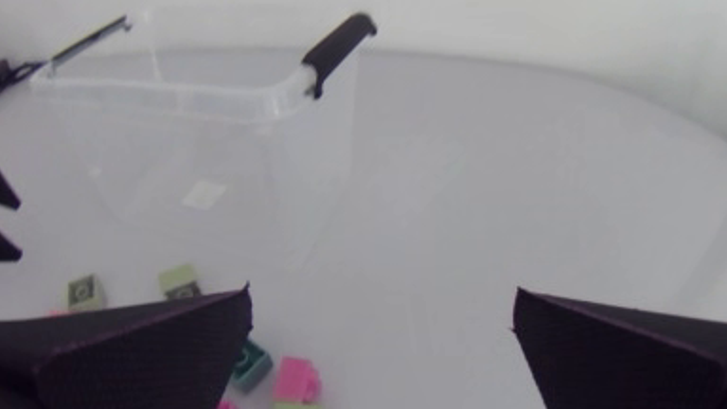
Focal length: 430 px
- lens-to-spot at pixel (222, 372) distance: 8.7 cm.
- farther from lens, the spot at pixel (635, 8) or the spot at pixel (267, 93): The spot at pixel (635, 8).
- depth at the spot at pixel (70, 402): 4.3 cm.
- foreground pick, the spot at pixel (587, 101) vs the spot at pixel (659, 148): The spot at pixel (659, 148).
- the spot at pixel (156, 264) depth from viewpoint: 36.7 cm.
